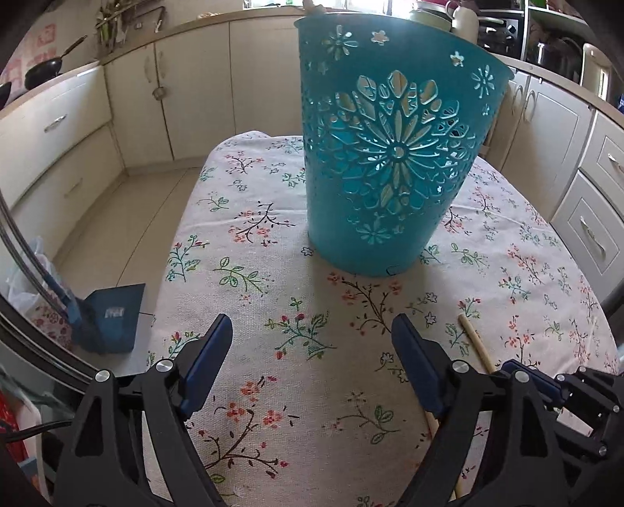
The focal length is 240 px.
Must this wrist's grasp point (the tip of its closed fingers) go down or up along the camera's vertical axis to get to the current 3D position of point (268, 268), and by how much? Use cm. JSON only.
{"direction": "up", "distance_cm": 2.4}

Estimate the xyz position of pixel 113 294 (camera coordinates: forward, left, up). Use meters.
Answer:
(0.580, 0.644, -0.133)

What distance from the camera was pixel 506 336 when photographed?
0.13m

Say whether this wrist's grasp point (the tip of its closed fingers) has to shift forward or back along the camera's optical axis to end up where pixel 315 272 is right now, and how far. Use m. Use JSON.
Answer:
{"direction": "forward", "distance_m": 0.039}

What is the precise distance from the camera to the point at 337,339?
0.447 ft

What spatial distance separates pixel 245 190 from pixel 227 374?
0.571 ft

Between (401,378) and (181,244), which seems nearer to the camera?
(401,378)

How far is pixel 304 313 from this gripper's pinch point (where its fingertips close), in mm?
17

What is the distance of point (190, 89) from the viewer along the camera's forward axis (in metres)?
0.78

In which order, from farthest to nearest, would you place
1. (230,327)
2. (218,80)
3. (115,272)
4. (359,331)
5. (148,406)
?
1. (218,80)
2. (115,272)
3. (359,331)
4. (230,327)
5. (148,406)

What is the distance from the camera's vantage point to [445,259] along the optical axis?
18.5cm

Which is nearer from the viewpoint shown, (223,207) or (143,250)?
(223,207)

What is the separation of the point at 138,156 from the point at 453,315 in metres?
1.46

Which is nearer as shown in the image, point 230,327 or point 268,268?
point 230,327

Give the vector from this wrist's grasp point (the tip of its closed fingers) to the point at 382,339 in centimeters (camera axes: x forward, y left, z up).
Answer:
(0.7, -4.4, -1.8)

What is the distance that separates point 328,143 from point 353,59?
4.6 centimetres

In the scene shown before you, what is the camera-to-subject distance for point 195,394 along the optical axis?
0.07 m

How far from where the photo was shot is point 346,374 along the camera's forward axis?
121mm

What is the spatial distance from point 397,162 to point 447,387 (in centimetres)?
9.3

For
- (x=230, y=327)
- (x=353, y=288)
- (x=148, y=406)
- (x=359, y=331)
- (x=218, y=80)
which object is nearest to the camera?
(x=148, y=406)

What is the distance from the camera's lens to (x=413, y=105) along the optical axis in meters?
0.07

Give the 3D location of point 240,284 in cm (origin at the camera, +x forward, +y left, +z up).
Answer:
(15.7, 4.8, -2.0)

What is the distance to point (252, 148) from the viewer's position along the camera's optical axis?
0.29 meters

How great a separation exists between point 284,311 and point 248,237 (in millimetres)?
72

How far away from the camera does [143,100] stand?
29.84 inches

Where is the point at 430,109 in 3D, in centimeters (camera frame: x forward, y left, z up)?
(7.5, -4.8, 5.7)

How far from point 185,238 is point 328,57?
16.9 cm
